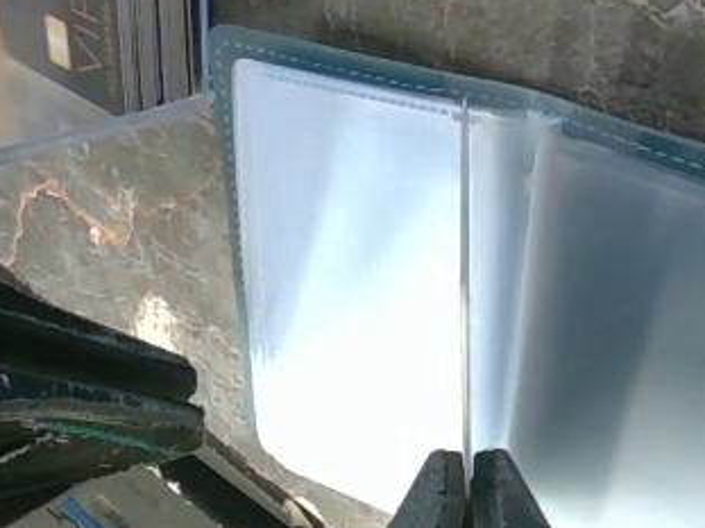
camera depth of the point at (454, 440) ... 0.20 m
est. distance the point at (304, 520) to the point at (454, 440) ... 0.10 m
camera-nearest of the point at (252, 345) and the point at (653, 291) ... The point at (653, 291)
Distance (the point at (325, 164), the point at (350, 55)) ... 0.02 m
